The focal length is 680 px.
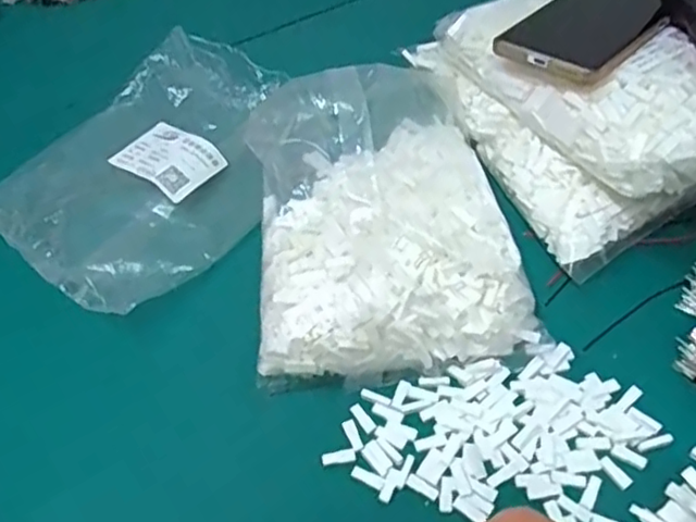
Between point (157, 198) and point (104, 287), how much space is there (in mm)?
93

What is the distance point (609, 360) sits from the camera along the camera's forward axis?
1.452 ft

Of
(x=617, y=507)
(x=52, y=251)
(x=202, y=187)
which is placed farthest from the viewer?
(x=202, y=187)

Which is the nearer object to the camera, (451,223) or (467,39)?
(451,223)

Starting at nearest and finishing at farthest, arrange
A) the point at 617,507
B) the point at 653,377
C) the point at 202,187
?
the point at 617,507, the point at 653,377, the point at 202,187

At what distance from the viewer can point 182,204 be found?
0.526 meters

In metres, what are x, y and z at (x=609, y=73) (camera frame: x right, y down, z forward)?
(0.171, -0.123, 0.447)

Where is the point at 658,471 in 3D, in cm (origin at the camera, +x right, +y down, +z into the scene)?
(17.7, 12.0, 39.0)

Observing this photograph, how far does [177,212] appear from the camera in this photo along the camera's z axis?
52.5 cm

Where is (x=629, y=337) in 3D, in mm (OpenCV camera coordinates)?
(186, 51, 452)

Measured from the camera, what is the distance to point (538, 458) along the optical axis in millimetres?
398

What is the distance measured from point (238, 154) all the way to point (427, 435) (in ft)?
0.919

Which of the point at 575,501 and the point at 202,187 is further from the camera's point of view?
the point at 202,187

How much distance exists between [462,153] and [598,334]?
16.4cm

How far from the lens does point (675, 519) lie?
0.358 metres

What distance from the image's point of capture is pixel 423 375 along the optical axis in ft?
1.412

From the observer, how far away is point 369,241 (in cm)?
44.4

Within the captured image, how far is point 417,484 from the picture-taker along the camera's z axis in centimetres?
39.2

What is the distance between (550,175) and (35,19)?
59.2cm

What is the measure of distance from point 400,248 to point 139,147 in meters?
0.245

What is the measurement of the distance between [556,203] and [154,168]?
0.301 metres

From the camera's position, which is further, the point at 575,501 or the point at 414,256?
the point at 414,256

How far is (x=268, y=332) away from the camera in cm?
42.1
